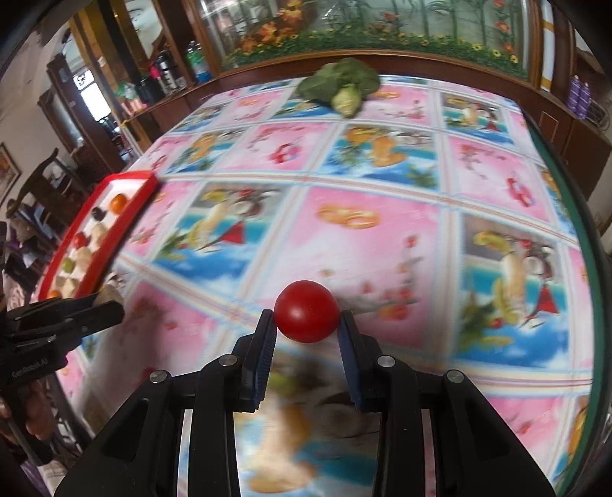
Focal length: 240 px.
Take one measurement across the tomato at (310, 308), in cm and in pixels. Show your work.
Real size ≈ 3.0 cm
Opposite edges: (282, 333), (330, 291)
Size in pixels = sqrt((330 - 282)^2 + (333 - 291)^2) = 64 px
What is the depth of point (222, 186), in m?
0.26
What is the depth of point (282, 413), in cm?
12.0
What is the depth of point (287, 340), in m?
0.15
